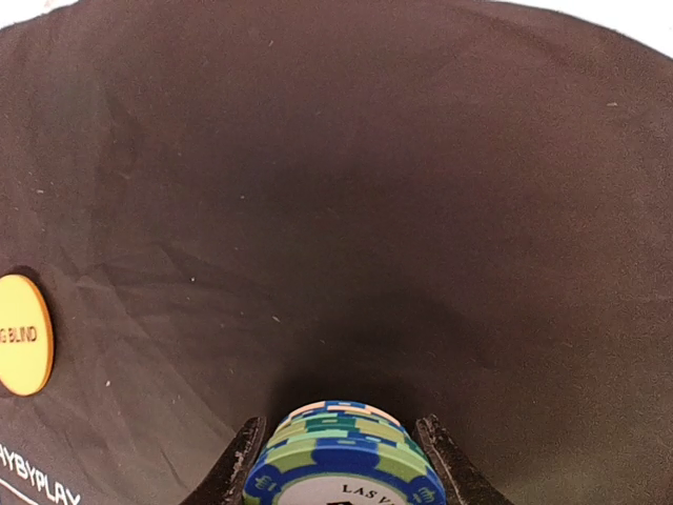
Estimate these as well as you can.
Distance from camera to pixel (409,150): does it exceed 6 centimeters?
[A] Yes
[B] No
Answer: [A]
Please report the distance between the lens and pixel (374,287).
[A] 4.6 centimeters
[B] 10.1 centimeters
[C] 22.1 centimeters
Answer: [B]
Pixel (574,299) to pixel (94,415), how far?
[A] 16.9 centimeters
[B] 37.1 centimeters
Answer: [A]
